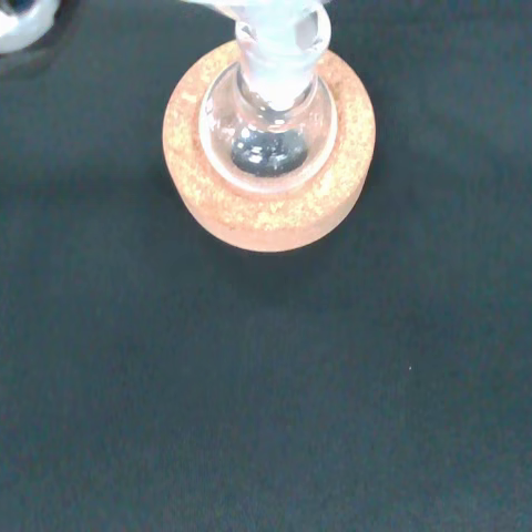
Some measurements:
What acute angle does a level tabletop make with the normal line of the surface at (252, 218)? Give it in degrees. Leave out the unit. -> 84
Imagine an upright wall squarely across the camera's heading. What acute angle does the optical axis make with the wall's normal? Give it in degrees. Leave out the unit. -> 77
